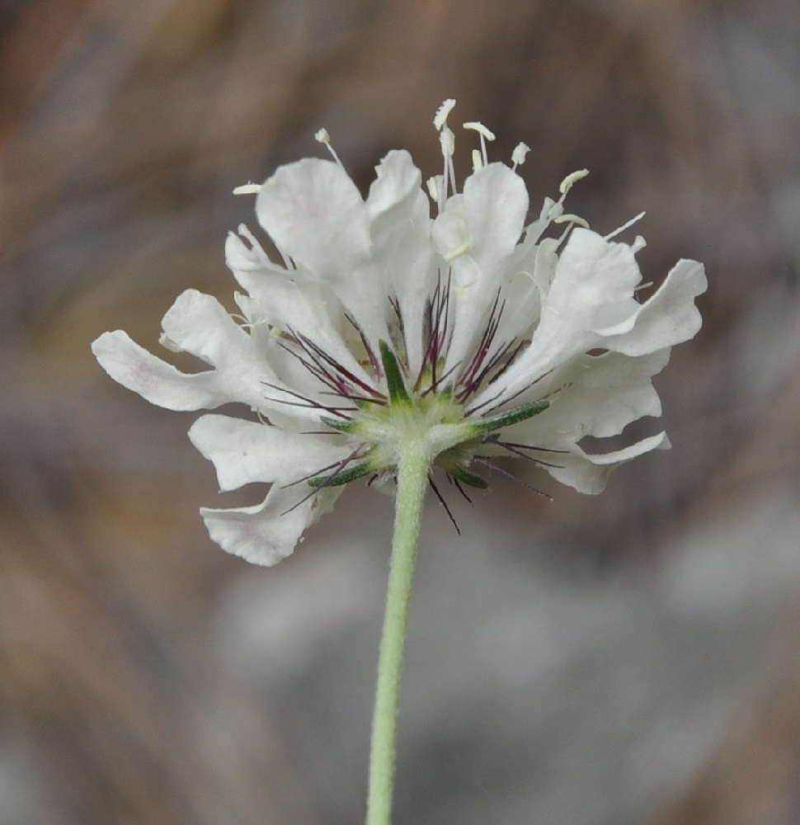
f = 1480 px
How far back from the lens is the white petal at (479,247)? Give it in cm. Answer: 7.7 centimeters
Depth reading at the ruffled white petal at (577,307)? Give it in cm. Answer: 7.6 centimeters
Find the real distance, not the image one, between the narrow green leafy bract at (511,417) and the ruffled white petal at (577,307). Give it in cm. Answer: 0.7 centimeters
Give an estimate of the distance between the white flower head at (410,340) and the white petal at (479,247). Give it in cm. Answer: 0.6 centimeters
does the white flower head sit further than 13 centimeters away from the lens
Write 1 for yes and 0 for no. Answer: 0
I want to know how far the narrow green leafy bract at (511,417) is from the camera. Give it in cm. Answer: 7.6 centimeters
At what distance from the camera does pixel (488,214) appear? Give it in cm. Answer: 7.6 centimeters
